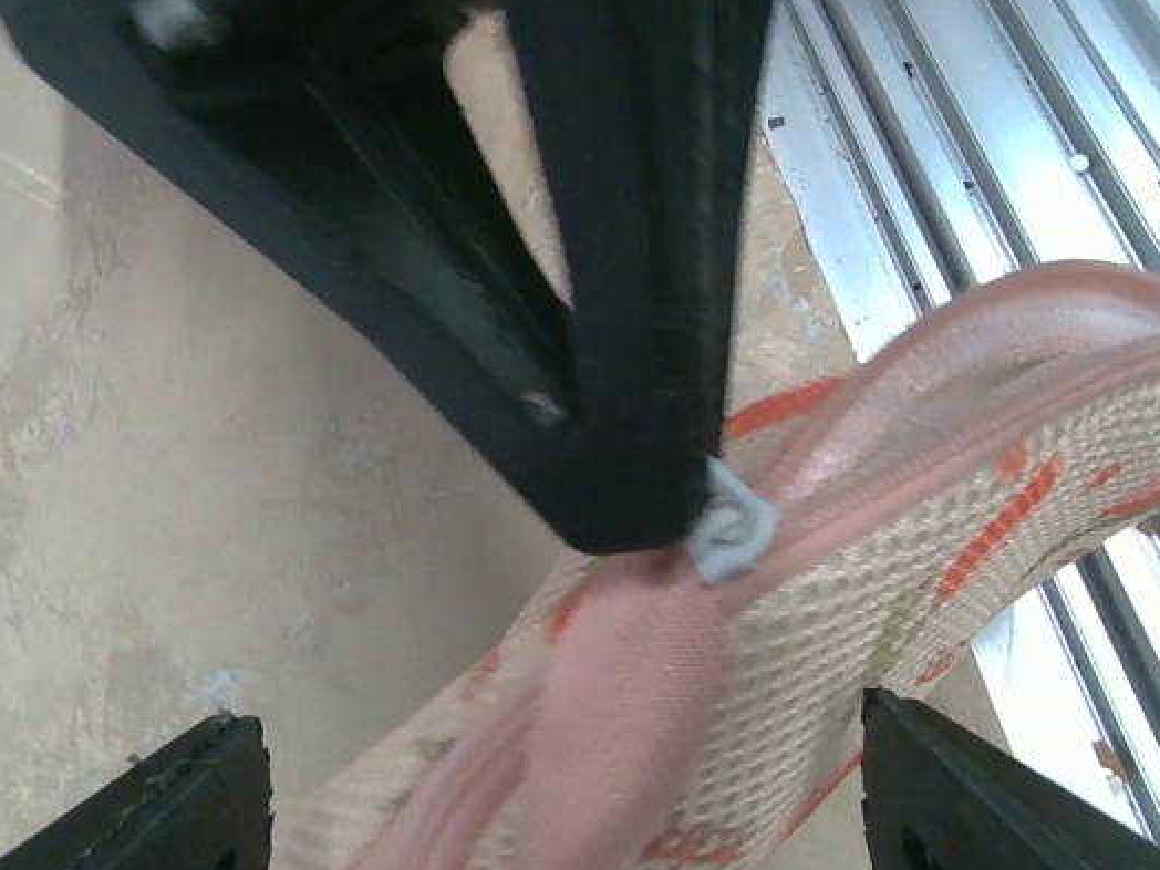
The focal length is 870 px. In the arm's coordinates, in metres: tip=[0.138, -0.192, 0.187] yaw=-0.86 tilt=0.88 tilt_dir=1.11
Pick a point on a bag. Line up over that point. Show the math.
Bag: pixel (899, 516)
Spot straight below the gripper: (567, 758)
Gap right in the picture ≈ 0.038 m
Gap up in the picture ≈ 0.024 m
Picture right, in the arm's axes = (cos(yaw), sin(yaw)) = (cos(-0.86), sin(-0.86)) = (0.652, -0.758)
Picture up, in the arm's axes = (-sin(yaw), cos(yaw)) = (0.758, 0.652)
Move = gap right · picture right + gap up · picture up = 0.038 · (0.652, -0.758) + 0.024 · (0.758, 0.652) = (0.043, -0.013) m
Target = tip + move = (0.138, -0.192) + (0.043, -0.013) = (0.181, -0.205) m
Length of the move = √(0.043² + (-0.013)²) = 0.045 m
Lined up to begin with (within 0.02 m)? 0.045 ≥ 0.02, so no
